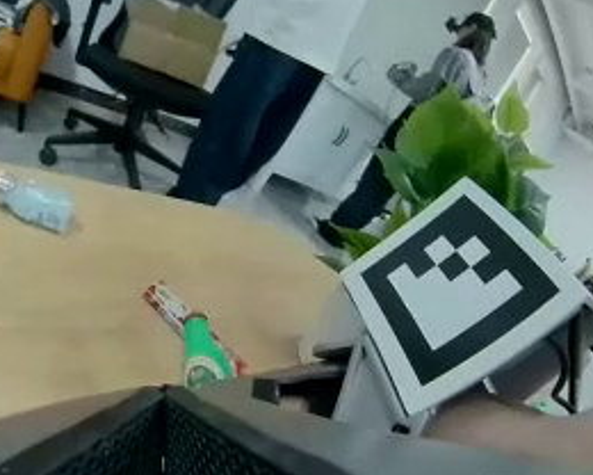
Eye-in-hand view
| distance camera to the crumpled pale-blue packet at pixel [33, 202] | 25.7 centimeters |
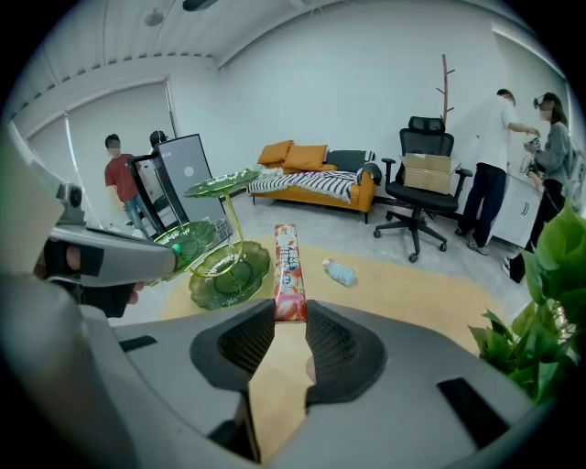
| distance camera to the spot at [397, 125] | 104.6 centimeters |
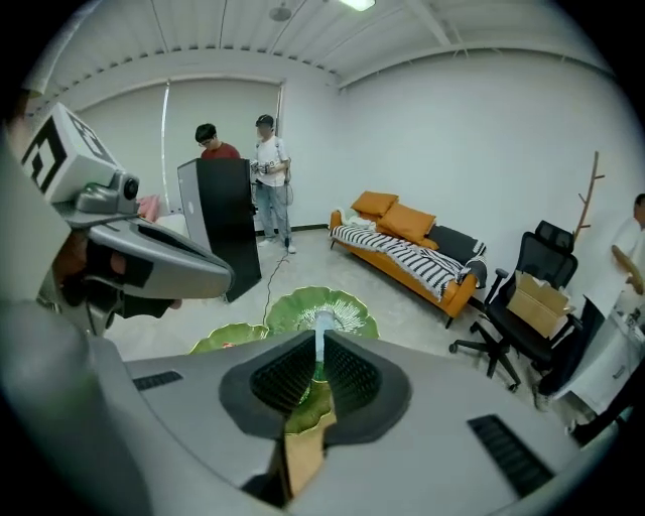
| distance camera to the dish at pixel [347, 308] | 25.7 centimeters |
